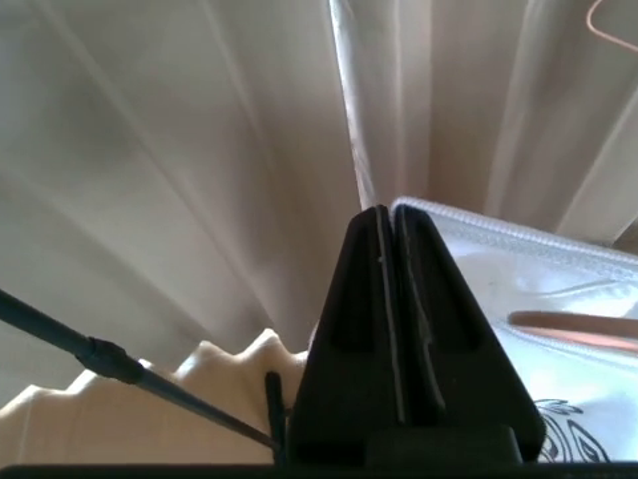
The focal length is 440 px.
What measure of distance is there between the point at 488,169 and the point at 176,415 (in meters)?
1.062

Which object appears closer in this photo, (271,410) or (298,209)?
(298,209)

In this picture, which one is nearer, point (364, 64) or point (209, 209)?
point (364, 64)

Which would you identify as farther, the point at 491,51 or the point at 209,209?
the point at 209,209

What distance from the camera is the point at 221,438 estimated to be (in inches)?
47.18

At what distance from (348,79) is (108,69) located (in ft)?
0.893

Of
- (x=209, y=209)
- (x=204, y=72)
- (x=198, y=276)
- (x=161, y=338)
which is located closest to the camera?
(x=204, y=72)

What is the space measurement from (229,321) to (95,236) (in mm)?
459

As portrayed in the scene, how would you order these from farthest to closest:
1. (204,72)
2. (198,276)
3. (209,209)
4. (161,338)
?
(161,338) → (198,276) → (209,209) → (204,72)

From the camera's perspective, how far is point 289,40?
1.605 feet

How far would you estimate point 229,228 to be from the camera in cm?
77.7

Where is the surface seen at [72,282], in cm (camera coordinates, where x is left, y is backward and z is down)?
(45.3, -84.1, 8.0)

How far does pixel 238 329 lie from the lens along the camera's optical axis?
117.6cm

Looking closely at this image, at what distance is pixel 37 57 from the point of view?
18.40 inches

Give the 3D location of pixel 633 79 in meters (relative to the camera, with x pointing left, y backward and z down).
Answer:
(-0.440, -0.571, -0.225)

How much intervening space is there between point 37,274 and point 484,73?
31.35 inches

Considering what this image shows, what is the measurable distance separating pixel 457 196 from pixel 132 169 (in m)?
0.543

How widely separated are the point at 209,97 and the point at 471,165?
1.433 ft

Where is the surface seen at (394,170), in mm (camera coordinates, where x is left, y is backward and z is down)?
(-124, -713, -114)

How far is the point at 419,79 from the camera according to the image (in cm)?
55.9

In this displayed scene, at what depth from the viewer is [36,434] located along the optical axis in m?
1.271

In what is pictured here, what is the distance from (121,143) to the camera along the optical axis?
583 mm

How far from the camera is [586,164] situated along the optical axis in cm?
73.4
